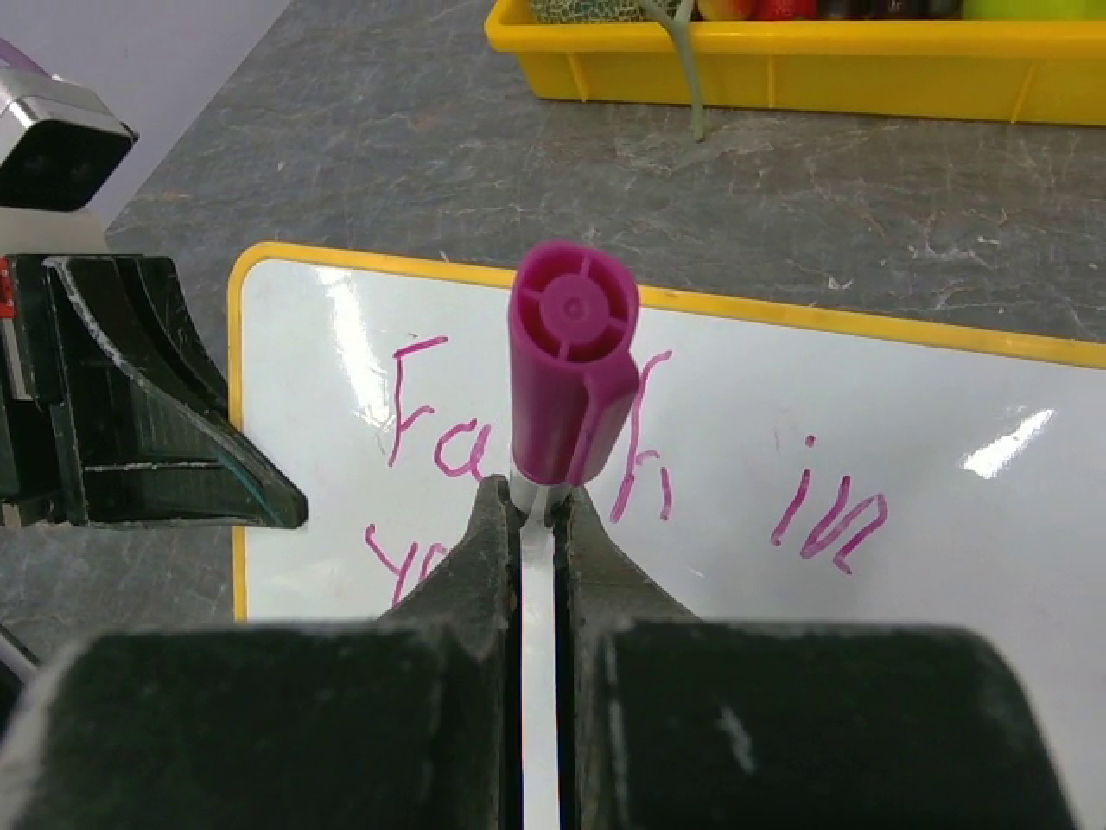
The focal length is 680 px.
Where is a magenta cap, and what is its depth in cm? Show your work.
Position in the image: (574, 355)
Edge pixels: (510, 363), (633, 363)
Apparent span = 633 - 510 = 123 px
Physical span: about 1.3 cm
Distance from the camera = focal length * physical span / apparent span = 680 * 1.3 / 123 = 7.2 cm
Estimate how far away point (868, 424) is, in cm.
17.6
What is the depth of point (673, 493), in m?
0.20
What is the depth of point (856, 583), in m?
0.18
